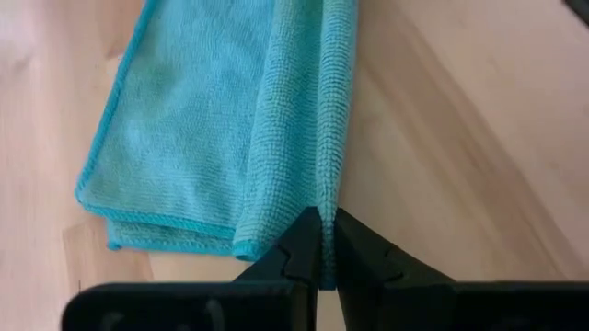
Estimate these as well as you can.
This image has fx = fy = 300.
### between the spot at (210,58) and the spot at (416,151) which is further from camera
the spot at (210,58)

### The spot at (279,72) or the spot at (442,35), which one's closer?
the spot at (279,72)

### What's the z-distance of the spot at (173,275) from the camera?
135 mm

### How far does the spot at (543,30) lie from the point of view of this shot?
136 mm

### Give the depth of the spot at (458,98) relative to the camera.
134 mm

